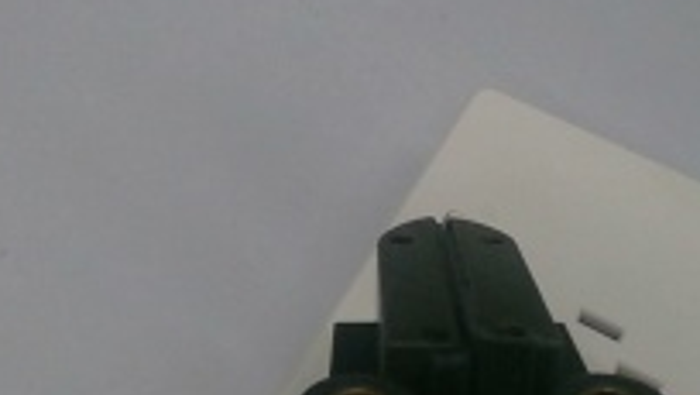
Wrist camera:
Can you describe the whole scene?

Dark gripper fingers reach up from the bottom of the view, held close together. Behind them is a pale, flat object with a rounded corner and small dark slot-like marks, set against a plain grey surface.

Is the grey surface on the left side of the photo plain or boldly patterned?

Plain, without a bold pattern

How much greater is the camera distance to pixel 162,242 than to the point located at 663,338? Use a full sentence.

The depth of pixel 162,242 minus the depth of the point located at 663,338 comes out to 3.2 centimeters.

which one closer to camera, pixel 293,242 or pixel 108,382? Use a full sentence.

Looking at pixel 293,242 and pixel 108,382, the camera sits closer to pixel 108,382.

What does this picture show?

It shows a dark gripper in front of a pale, flat object with a rounded corner on a plain grey surface.

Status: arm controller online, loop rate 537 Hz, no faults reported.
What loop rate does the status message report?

The reported loop rate is 537 Hz.

